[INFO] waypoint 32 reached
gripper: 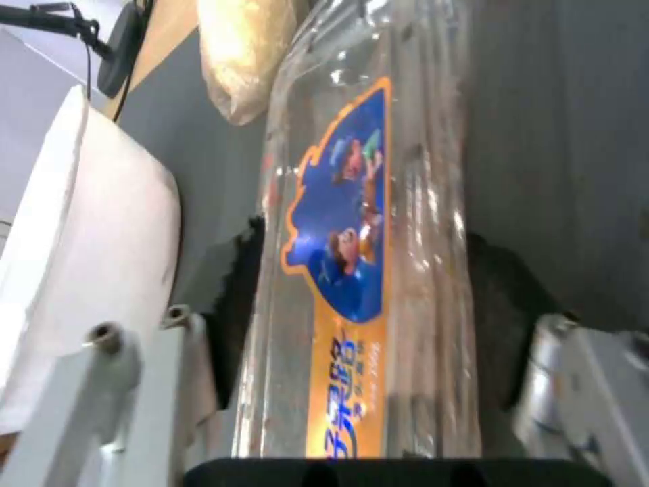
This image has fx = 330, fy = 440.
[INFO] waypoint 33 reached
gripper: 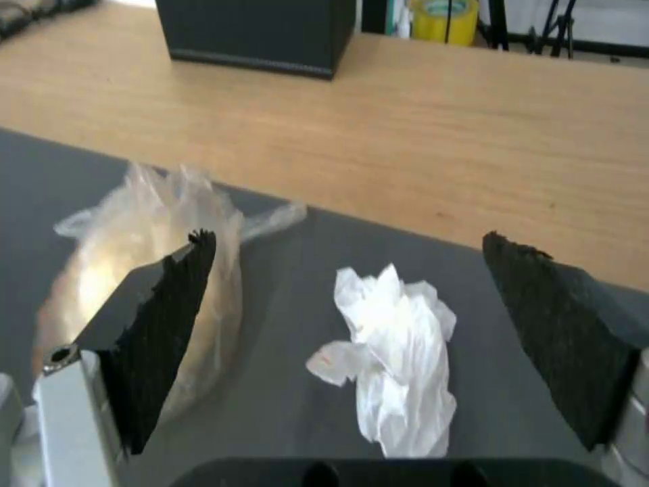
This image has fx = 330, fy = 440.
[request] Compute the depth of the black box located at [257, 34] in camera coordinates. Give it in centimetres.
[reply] 35.0 centimeters
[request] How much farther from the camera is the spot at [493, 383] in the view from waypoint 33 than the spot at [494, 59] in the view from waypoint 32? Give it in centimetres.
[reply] 2.5 centimeters
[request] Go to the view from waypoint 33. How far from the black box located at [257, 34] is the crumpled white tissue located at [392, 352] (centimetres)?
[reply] 30.7 centimeters
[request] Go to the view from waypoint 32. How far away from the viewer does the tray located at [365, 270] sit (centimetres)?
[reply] 12.5 centimeters
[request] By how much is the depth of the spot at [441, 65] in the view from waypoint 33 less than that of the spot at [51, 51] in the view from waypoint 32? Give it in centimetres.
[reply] 58.3 centimeters
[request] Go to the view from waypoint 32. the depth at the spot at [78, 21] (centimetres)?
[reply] 62.1 centimeters
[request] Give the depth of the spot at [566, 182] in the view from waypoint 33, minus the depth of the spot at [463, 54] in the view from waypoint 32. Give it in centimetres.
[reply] 10.6 centimeters
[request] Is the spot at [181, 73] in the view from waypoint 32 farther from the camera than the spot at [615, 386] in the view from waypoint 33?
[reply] yes
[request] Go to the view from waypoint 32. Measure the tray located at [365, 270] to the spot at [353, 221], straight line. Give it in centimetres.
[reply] 1.6 centimeters
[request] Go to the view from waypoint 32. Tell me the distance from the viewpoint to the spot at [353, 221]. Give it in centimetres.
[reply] 13.2 centimeters
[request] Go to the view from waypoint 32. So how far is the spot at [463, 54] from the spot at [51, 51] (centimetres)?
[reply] 123.0 centimeters
